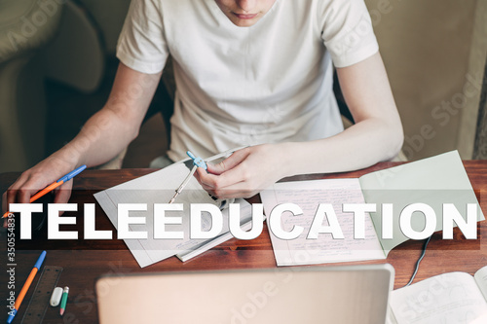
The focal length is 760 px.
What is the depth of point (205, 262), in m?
1.15
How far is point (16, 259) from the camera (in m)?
1.17
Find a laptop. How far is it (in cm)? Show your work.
Pixel: (247, 296)
Edges: (98, 299), (388, 293)
Apparent size = sqrt((388 - 98)^2 + (299 - 293)^2) = 290 px
Real size ≈ 35.0 cm
Distance from the camera = focal length * real size / apparent size = 760 * 35.0 / 290 = 91.7 cm
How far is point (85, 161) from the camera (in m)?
1.35
